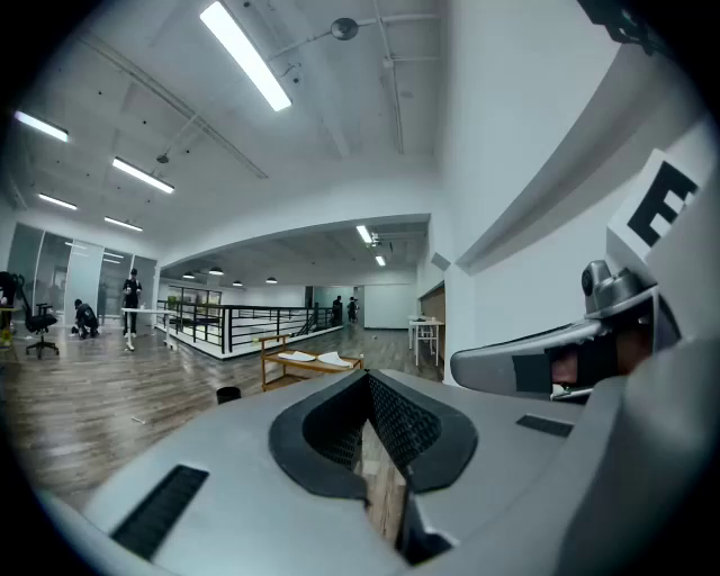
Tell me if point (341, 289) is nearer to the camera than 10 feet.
nope

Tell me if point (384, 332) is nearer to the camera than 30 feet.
yep

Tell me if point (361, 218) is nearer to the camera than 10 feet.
yep

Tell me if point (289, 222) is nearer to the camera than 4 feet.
nope

